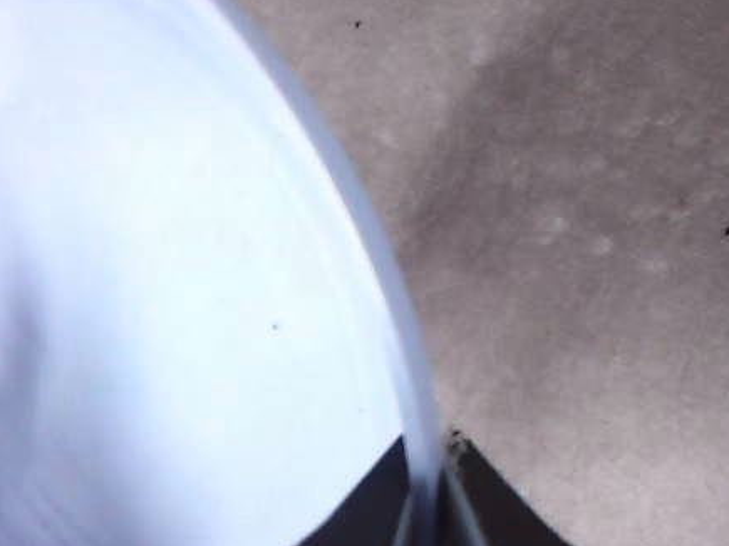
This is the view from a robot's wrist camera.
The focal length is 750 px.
the point at (500, 30) z-depth	0.376 meters
d(the point at (4, 166), the point at (210, 220))	0.060 meters
camera depth of the point at (210, 220)	0.161 meters
